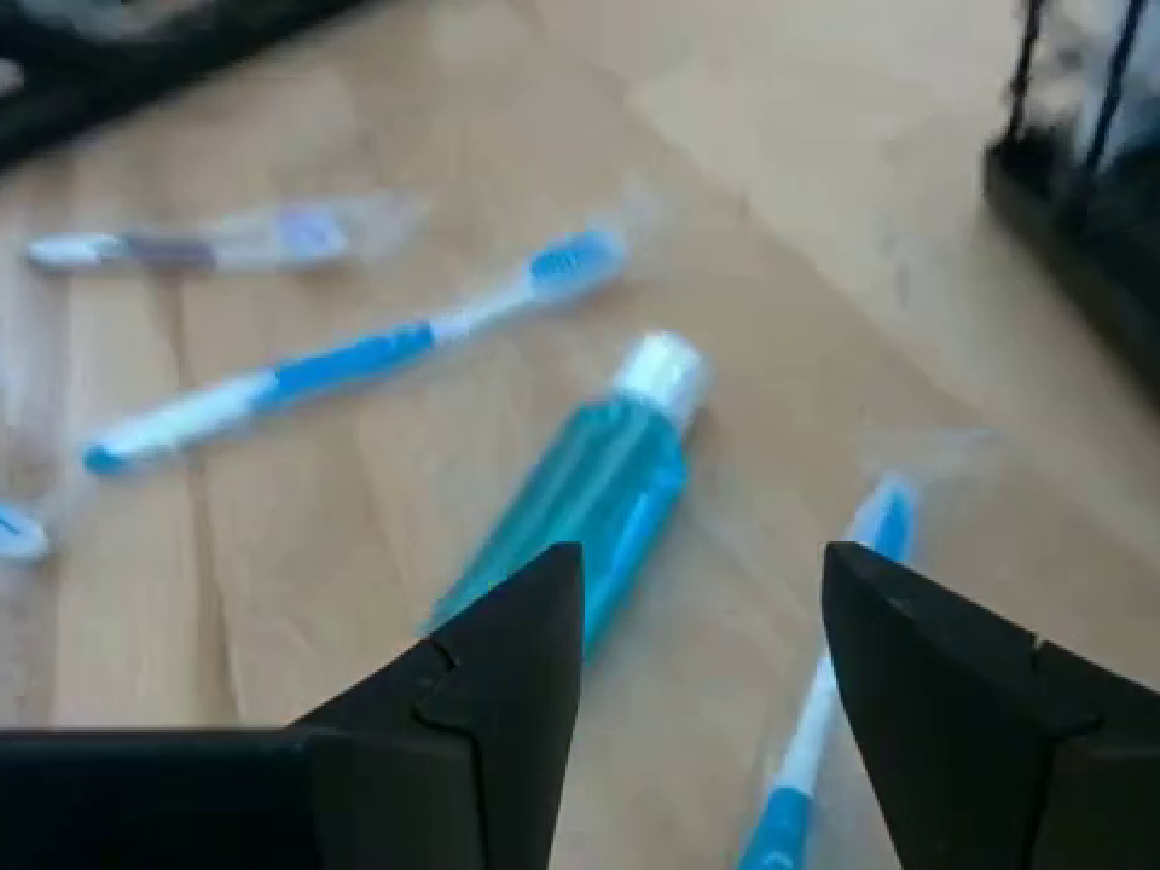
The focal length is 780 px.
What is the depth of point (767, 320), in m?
0.22
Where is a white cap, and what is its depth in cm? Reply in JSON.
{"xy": [663, 373], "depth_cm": 18.7}
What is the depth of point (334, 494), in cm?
21.6
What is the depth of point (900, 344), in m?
0.20
